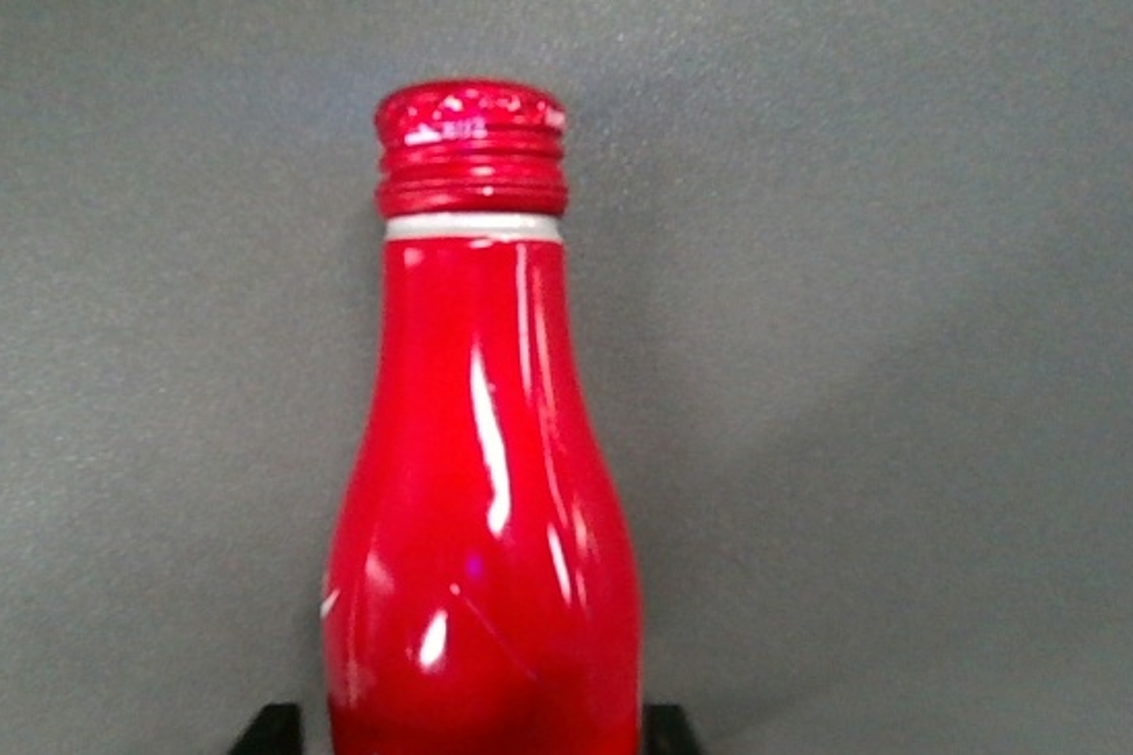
Q1. What's the end-to-end length of the cap, in centimeters? No need to be exact. Answer in a sentence.
A1. Measured end to end, the cap is approximately 3 cm.

